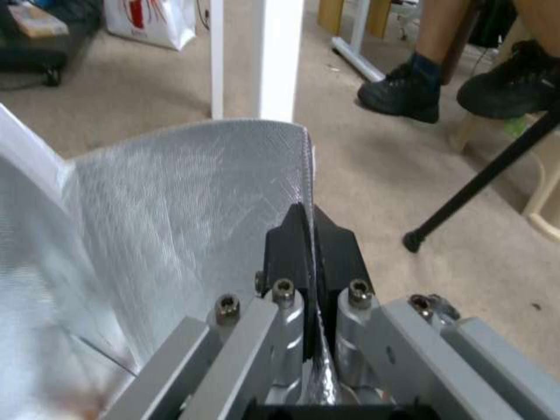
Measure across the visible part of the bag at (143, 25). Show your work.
True span ≈ 33.9 cm
Opposite edges: (107, 25), (195, 25)
Apparent span = 195 − 107 = 88 px
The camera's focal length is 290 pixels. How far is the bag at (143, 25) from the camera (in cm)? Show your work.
Depth = focal length × true span ÷ apparent span = 290 × 33.9 ÷ 88 = 111.7 cm
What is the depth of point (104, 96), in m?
0.804
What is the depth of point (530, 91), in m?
0.655
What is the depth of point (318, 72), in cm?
117.7
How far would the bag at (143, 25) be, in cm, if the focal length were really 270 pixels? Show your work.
Depth = focal length × true span ÷ apparent span = 270 × 33.9 ÷ 88 = 104.0 cm
